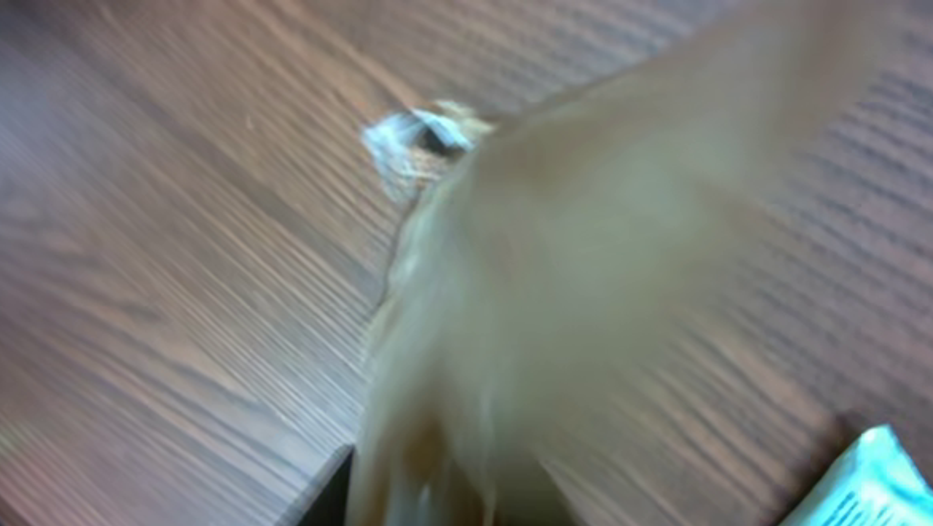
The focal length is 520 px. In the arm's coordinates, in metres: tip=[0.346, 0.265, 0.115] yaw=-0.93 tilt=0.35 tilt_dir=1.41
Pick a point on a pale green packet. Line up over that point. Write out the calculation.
Pale green packet: pixel (873, 523)
Where the gripper would land: (523, 319)
Error right in the image ~ 0.116 m
Error up in the image ~ -0.052 m
Image right, in the arm's axes = (cos(yaw), sin(yaw)) = (cos(-0.93), sin(-0.93)) = (0.598, -0.802)
Image up, in the arm's axes = (-sin(yaw), cos(yaw)) = (0.802, 0.598)
Move = error right * image right + error up * image up = 0.116 * (0.598, -0.802) + (-0.052) * (0.802, 0.598) = (0.028, -0.124) m
Target = tip + move = (0.346, 0.265) + (0.028, -0.124) = (0.374, 0.141) m
Distance to move = sqrt(0.028**2 + (-0.124)**2) = 0.127 m
Lined up to begin with (within 0.02 m)? 0.127 >= 0.02, so no
